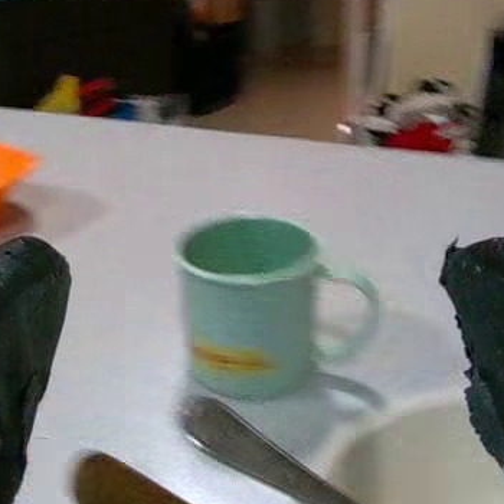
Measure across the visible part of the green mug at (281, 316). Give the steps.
Real size ≈ 9.1 cm
Endpoints: (271, 219), (290, 390)
Size in the image = √((290 − 271)² + (390 − 219)²) = 172 px
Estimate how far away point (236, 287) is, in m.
0.280
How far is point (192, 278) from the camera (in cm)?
28.6
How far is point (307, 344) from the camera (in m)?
0.303
